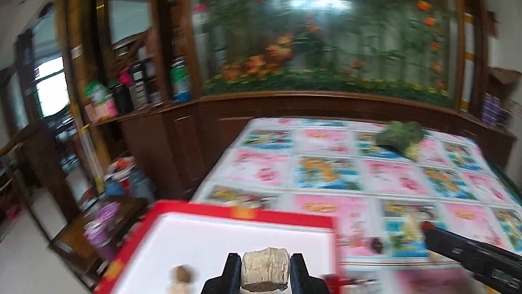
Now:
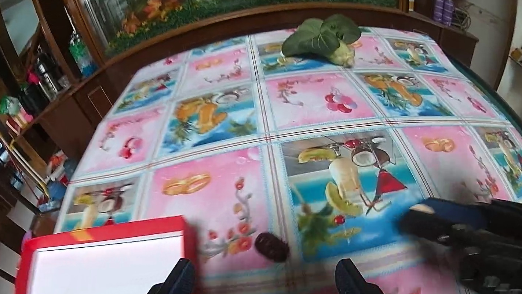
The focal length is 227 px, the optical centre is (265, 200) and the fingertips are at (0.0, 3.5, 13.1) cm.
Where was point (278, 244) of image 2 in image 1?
[381, 246]
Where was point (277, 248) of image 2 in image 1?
[382, 245]
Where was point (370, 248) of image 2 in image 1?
[423, 256]
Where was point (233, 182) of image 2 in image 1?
[350, 213]
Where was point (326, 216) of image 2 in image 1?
[401, 238]
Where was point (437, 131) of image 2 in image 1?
[465, 208]
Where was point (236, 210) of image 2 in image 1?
[354, 227]
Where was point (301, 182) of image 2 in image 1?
[389, 220]
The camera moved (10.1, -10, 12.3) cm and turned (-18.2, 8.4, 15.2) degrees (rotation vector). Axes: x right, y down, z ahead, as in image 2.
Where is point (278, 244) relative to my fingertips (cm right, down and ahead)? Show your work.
Match in image 1: (381, 246)
Lens distortion: noticeable, but triangulation still works here
Without the rotation = (381, 246) rotated by (18.2, -8.4, -15.2) degrees = (341, 147)
Disparity in y = 147 - 244 = -97 px
Pixels from centre = 147 - 200 = -53 px
Depth = (focal length * move down - pixels from centre * move ahead) / disparity = (227 * (-10) - (-53) * 12.3) / (-97) = (-2270 - (-651.9)) / (-97) = -1618.1 / (-97) = 16.7 cm
Right of the camera = (x - centre x) * depth / focal length = (278 - 265) * 16.7 / 227 = 1.0 cm
Down from the camera = (y - centre y) * depth / focal length = (244 - 200) * 16.7 / 227 = 3.2 cm
Offset = (right, down, depth) - fingertips = (1.0, 3.2, 16.7) - (0.0, 3.5, 13.1) = (1.0, -0.3, 3.6) cm
Would closing now pinch that exact spot? no
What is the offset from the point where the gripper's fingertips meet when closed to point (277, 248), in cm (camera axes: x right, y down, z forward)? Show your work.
Match in image 1: (382, 245)
Lens distortion: noticeable, but triangulation still works here
Without the rotation = (382, 245) rotated by (18.2, -8.4, -15.2) degrees = (341, 146)
Disparity in y = 146 - 248 = -102 px
Pixels from centre = 146 - 200 = -54 px
Depth = (focal length * move down - pixels from centre * move ahead) / disparity = (227 * (-10) - (-54) * 12.3) / (-102) = (-2270 - (-664.2)) / (-102) = -1605.8 / (-102) = 15.7 cm
Right of the camera = (x - centre x) * depth / focal length = (277 - 265) * 15.7 / 227 = 0.8 cm
Down from the camera = (y - centre y) * depth / focal length = (248 - 200) * 15.7 / 227 = 3.3 cm
Offset = (right, down, depth) - fingertips = (0.8, 3.3, 15.7) - (0.0, 3.5, 13.1) = (0.8, -0.2, 2.6) cm
Would closing now pinch that exact spot? no
